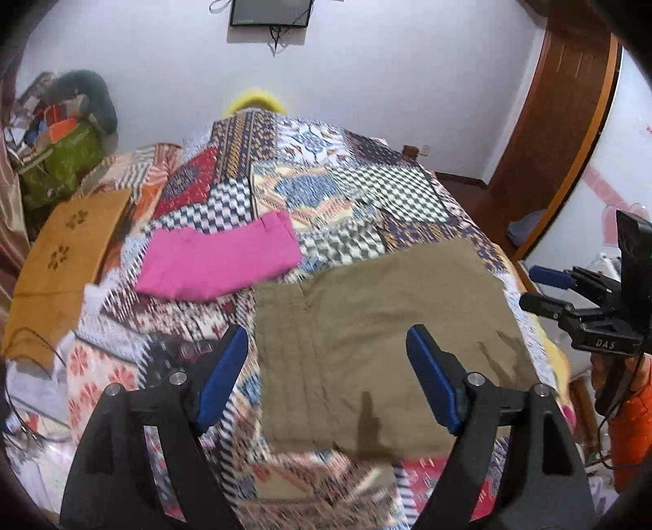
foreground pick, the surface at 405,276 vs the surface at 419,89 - the surface at 405,276
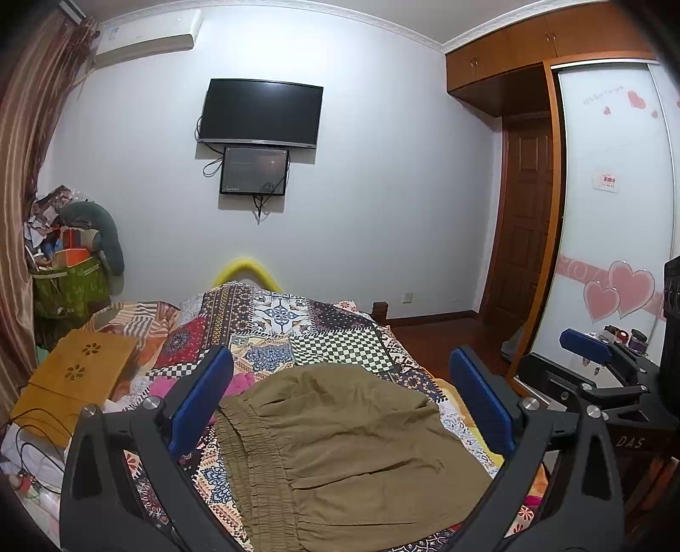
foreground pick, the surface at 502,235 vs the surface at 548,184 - the surface at 548,184
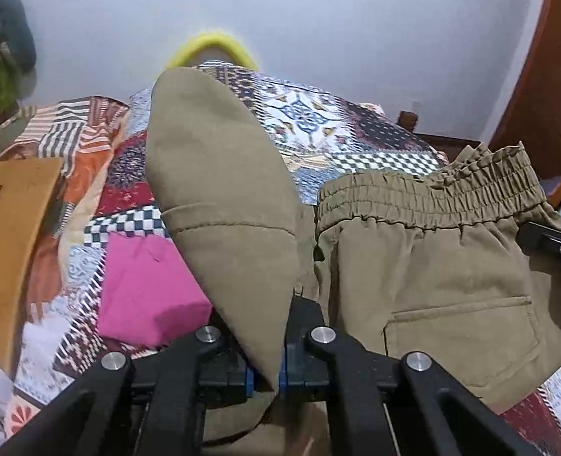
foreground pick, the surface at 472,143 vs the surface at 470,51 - the surface at 470,51
